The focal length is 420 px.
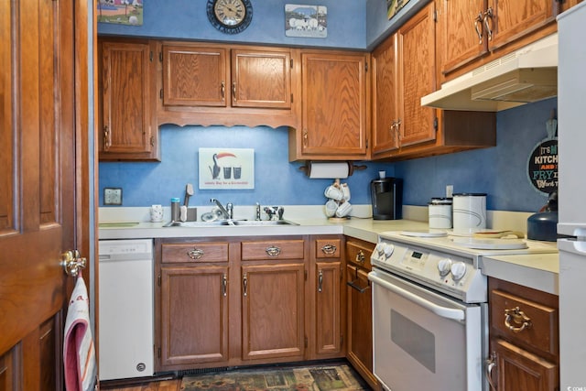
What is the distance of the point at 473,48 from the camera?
6.01ft

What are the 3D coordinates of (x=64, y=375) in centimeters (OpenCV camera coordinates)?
(-63, 50, 116)

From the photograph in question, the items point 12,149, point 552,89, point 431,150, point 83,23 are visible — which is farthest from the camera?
point 431,150

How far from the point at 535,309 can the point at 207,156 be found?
2392mm

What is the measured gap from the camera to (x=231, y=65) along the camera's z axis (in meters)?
2.81

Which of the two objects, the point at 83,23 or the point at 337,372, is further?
the point at 337,372

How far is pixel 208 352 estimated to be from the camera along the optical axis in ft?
8.17

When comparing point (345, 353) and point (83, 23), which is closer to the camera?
point (83, 23)

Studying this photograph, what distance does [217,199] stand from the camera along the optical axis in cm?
308

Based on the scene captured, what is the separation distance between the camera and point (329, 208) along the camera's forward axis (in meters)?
3.13

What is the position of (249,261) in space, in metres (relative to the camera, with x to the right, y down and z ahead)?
(-0.26, 0.40, 2.52)

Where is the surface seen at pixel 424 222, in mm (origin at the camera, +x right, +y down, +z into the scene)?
(845, 177, 2703)

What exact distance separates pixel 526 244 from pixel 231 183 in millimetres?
2075

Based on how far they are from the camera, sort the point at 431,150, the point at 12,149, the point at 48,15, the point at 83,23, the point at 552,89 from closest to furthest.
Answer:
the point at 12,149, the point at 48,15, the point at 83,23, the point at 552,89, the point at 431,150

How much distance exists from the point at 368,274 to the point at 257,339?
87 centimetres

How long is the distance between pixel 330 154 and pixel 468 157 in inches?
37.0

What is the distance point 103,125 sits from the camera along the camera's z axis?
8.75ft

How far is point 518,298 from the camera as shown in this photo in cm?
118

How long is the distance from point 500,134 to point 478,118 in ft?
0.43

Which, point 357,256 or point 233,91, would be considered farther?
point 233,91

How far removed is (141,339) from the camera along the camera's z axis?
2.38 m

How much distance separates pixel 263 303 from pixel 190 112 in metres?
1.32

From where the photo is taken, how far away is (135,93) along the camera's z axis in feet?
8.86
